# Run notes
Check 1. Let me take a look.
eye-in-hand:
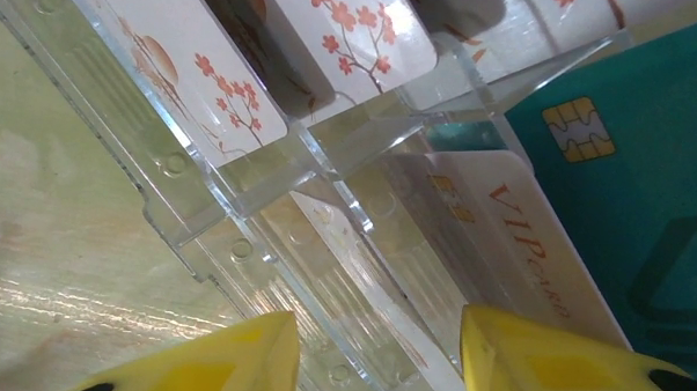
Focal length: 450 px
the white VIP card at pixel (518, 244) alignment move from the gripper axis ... 1 inch right and 1 inch up
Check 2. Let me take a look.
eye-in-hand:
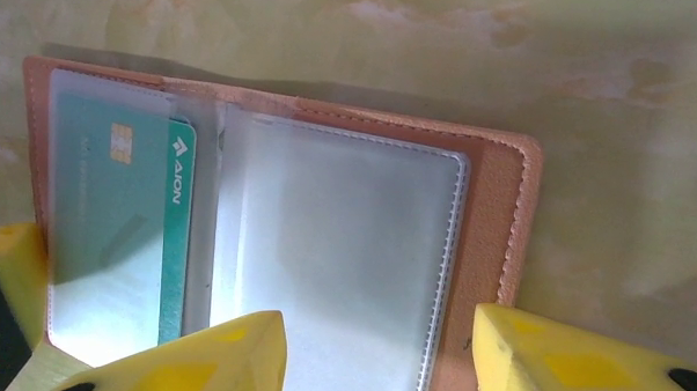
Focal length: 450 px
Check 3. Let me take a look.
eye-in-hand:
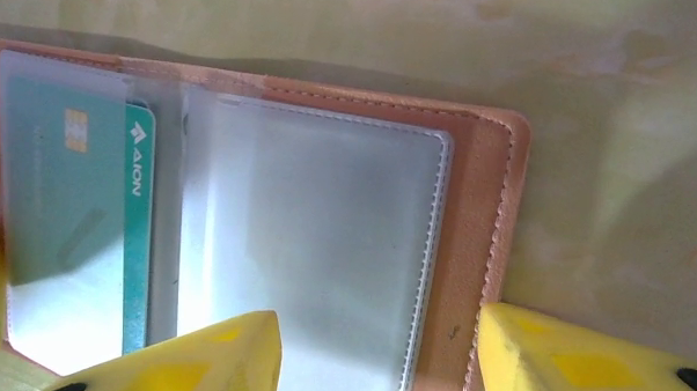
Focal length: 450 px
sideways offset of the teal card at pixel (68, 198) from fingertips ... 3 inches left
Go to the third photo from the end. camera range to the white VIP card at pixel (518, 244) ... 3 inches
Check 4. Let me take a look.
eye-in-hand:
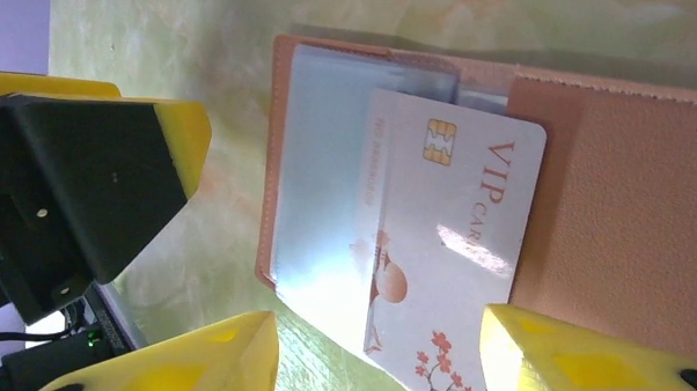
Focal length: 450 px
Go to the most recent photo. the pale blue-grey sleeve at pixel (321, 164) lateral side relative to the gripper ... Left
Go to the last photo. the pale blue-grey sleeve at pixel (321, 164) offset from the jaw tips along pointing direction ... 3 inches
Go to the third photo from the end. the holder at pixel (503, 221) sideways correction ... 1 inch right
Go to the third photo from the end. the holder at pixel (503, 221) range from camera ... 4 inches
